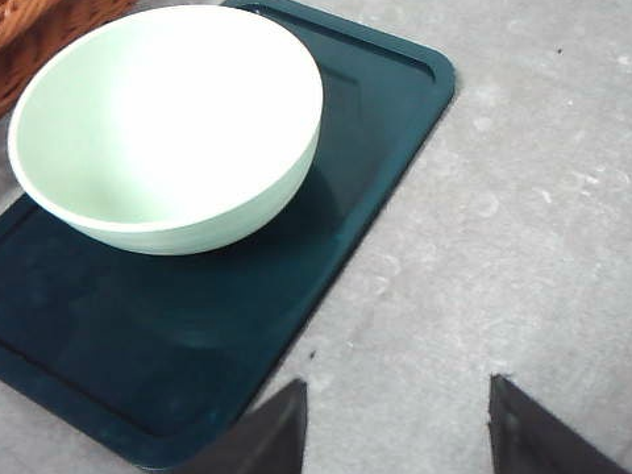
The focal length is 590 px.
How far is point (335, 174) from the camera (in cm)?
31.3
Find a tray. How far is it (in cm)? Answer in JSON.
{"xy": [149, 350], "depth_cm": 26.4}
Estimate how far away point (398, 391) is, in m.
0.257
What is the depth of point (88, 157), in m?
0.282
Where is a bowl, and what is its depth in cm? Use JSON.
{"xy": [163, 136], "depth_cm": 30.7}
